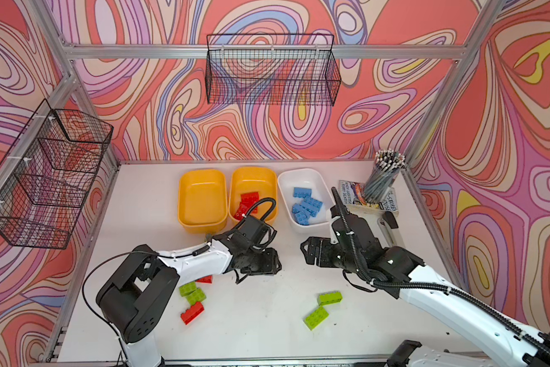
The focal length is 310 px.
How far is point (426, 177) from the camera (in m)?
1.17
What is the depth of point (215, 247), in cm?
62.6
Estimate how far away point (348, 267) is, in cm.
64.6
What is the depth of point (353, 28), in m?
0.92
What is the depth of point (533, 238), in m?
0.72
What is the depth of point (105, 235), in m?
1.05
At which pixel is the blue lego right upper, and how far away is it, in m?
(297, 190), 1.112 m
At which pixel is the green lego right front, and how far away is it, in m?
(313, 321), 0.833 m
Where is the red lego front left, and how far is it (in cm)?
(191, 314), 82.6 cm
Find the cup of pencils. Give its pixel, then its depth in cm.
(389, 162), 96.6 cm
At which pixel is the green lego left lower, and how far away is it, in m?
(198, 295), 0.870 m
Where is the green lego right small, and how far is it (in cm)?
(334, 296), 86.5 cm
